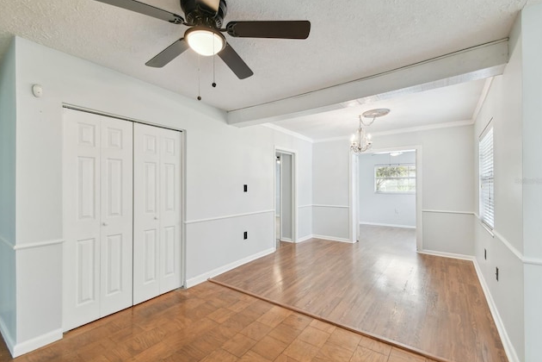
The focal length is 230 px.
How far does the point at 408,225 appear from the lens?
736cm

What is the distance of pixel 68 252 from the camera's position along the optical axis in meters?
2.15

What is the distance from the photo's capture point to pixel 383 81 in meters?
2.42

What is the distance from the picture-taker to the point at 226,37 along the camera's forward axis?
6.08ft

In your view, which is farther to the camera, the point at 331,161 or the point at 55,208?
the point at 331,161

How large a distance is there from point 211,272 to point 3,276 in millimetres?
2078

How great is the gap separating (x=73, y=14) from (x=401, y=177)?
8188 mm

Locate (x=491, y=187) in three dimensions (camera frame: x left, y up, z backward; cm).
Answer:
(-259, -8, -277)

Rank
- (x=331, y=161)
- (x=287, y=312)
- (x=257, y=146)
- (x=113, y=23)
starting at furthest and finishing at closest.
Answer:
(x=331, y=161) > (x=257, y=146) > (x=287, y=312) > (x=113, y=23)

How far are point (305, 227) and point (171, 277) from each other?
3.49 metres

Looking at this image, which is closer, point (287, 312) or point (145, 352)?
point (145, 352)

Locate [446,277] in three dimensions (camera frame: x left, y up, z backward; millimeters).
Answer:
(-2503, -1385, -3370)

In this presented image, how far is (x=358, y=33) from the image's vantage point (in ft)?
5.91

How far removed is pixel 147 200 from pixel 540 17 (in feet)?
11.9

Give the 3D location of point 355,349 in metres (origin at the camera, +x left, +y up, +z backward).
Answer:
(-0.70, -1.38, -1.93)

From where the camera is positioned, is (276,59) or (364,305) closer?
(276,59)

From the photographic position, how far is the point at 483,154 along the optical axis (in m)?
3.31

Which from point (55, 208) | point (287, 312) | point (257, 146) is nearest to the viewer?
point (55, 208)

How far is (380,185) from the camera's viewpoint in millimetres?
7919

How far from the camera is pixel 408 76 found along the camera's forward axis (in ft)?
7.52

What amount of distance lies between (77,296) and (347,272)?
10.8 ft

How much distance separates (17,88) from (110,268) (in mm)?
1773

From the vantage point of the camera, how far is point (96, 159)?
234cm
